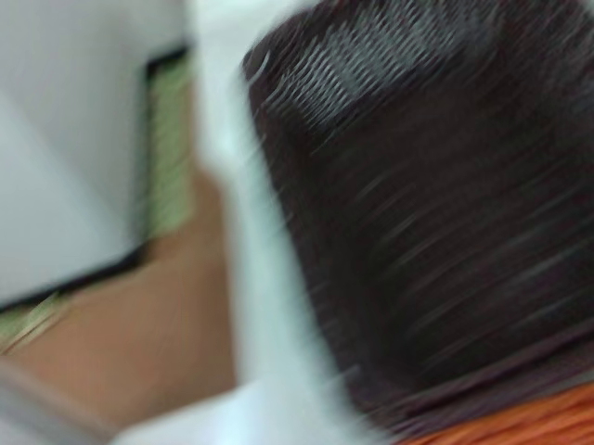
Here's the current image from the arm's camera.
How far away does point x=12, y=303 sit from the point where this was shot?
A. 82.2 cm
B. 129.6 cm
B. 129.6 cm
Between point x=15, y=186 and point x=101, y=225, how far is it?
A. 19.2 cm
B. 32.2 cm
A. 19.2 cm
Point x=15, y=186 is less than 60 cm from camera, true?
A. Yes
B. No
B. No
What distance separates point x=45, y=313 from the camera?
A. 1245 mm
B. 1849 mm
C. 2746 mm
A. 1245 mm
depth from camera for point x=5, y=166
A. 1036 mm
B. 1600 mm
A. 1036 mm
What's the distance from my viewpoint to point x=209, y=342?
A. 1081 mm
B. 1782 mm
A. 1081 mm
